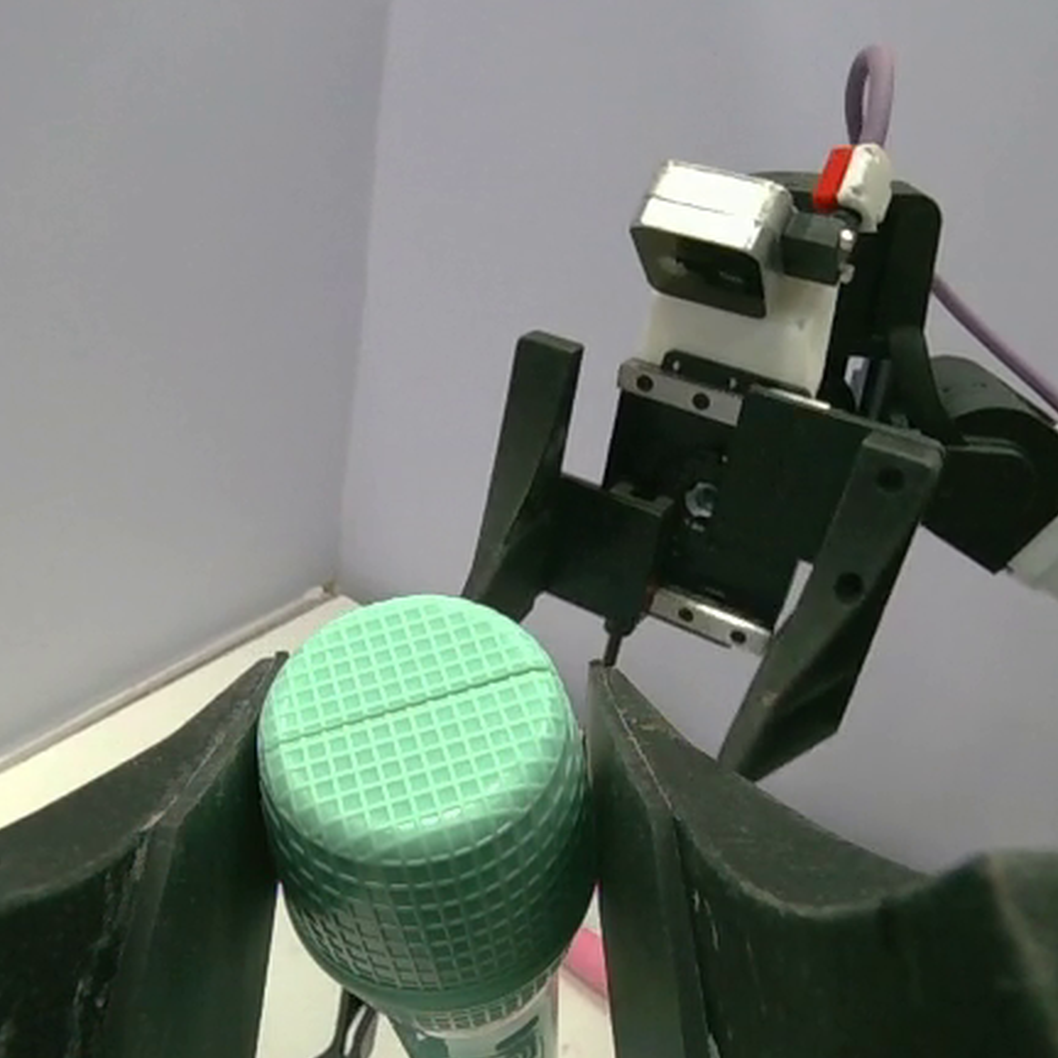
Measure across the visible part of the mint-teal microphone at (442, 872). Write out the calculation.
True size ≈ 3.8 cm
Edge pixels: (282, 886), (592, 859)
Apparent size = √((592 − 282)² + (886 − 859)²) = 311 px
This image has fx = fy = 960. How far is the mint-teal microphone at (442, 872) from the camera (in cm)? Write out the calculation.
Distance from the camera = focal length × true size / apparent size = 960 × 3.8 / 311 = 11.7 cm
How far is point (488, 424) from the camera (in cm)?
100.4
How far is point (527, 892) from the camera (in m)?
0.11
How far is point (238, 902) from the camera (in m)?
0.11
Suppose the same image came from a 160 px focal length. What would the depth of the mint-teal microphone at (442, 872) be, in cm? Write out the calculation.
Distance from the camera = focal length × true size / apparent size = 160 × 3.8 / 311 = 2.0 cm
